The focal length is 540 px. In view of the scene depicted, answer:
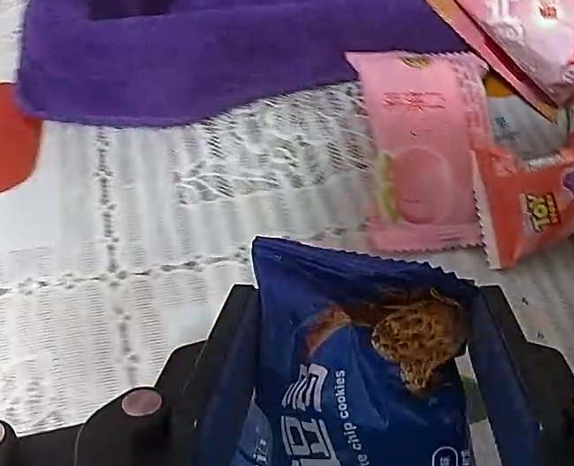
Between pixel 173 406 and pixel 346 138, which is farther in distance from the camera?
pixel 346 138

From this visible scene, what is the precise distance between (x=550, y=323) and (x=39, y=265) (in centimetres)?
15.9

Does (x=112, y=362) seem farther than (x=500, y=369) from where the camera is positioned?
Yes

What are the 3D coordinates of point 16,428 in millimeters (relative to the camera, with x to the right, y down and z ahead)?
(-76, 56, 131)

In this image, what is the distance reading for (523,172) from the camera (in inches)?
6.05

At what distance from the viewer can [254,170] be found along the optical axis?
0.180 m

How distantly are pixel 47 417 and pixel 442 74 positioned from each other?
0.163 metres

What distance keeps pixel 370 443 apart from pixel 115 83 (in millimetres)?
135

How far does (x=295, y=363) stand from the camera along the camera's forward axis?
0.109m

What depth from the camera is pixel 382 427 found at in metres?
0.104

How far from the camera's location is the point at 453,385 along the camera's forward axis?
0.351 feet

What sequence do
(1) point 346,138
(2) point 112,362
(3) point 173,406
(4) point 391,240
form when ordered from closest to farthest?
(3) point 173,406
(2) point 112,362
(4) point 391,240
(1) point 346,138

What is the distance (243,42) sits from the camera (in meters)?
0.168

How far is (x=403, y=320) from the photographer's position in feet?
0.358

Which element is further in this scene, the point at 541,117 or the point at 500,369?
the point at 541,117

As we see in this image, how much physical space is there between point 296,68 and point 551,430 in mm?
147

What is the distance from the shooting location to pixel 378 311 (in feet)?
0.363

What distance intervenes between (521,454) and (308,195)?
0.385 feet

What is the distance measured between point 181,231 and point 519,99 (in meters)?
0.142

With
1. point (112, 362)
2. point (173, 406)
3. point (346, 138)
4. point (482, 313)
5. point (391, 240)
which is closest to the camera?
point (173, 406)

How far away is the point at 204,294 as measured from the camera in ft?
0.513

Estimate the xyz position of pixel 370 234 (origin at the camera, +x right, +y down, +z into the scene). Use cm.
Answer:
(2.6, 0.1, 16.6)

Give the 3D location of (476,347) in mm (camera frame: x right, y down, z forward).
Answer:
(38, 25, 106)
